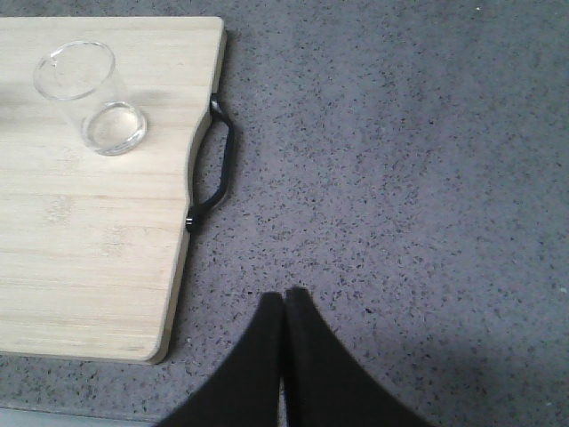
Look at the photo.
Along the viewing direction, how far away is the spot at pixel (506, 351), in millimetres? Somewhere near 246 mm.
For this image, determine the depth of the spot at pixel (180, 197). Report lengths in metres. Roughly 0.285 m from the viewpoint.
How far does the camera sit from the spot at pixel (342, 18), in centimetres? The camera is 38.6 cm from the spot at pixel (342, 18).
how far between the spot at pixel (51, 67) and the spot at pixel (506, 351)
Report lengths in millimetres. About 316 mm.
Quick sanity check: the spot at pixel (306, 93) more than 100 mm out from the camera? Yes.
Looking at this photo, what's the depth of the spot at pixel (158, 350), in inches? Around 9.4 in.
